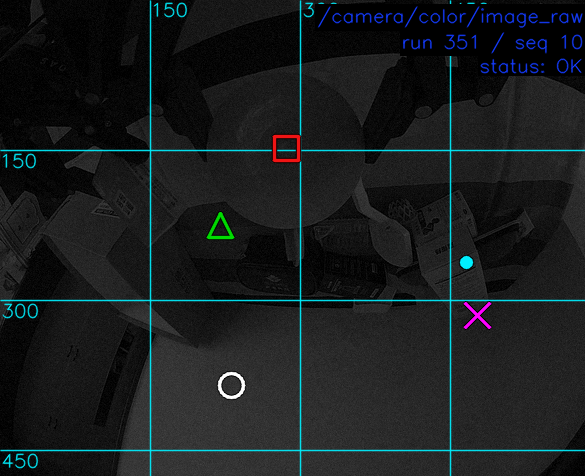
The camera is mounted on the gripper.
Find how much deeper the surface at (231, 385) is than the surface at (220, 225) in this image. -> 6.9 centimetres
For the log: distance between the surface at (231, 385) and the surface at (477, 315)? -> 47.9 centimetres
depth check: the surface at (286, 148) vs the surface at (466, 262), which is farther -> the surface at (466, 262)
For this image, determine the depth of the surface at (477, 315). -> 34.1 centimetres
